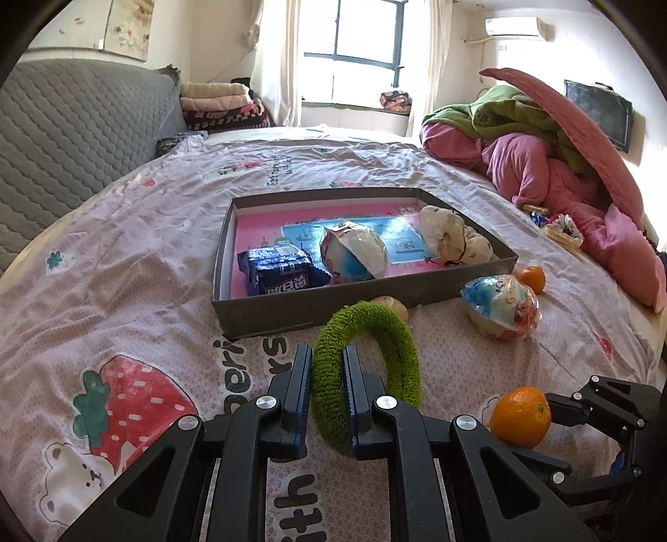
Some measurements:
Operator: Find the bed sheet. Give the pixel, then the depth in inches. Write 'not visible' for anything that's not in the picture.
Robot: (125, 259), 9 inches
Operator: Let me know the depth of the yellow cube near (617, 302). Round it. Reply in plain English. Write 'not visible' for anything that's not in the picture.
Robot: not visible
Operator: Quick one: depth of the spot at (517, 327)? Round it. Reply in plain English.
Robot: Close to 6 inches.
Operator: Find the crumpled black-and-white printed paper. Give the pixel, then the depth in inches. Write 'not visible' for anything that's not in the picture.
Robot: not visible
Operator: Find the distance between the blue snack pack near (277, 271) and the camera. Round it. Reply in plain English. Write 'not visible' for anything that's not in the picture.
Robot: Its depth is about 8 inches.
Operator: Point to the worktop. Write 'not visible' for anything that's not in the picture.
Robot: not visible
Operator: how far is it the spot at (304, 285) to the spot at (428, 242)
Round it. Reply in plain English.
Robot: The distance is about 6 inches.
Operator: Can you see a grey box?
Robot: yep
